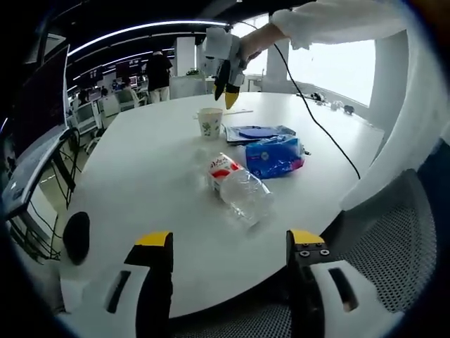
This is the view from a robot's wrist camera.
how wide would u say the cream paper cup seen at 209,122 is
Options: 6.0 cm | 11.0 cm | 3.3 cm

6.0 cm

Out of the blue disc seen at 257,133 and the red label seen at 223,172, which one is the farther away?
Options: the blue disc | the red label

the blue disc

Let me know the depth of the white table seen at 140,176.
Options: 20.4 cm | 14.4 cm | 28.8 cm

28.8 cm

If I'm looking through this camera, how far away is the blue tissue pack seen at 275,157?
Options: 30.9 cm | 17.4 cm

30.9 cm

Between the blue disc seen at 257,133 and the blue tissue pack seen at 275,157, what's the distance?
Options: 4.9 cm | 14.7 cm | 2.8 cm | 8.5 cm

14.7 cm

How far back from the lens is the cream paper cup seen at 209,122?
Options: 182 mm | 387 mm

387 mm

